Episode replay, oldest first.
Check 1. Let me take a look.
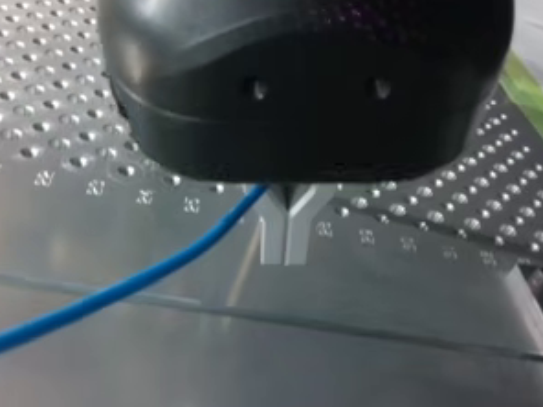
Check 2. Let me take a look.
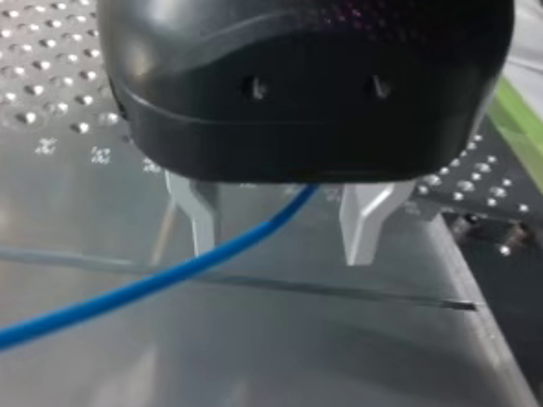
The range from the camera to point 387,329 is 20 cm.
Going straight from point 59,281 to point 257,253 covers 7 cm.
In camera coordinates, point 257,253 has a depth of 20 cm.
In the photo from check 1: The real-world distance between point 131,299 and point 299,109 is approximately 13 cm.
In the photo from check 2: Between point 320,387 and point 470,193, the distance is 16 cm.
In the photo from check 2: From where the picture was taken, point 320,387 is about 17 cm away.
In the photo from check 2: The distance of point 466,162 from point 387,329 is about 15 cm.
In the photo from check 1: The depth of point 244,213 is 24 cm.
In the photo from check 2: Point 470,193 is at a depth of 29 cm.
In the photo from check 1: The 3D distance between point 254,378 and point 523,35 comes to 54 cm.
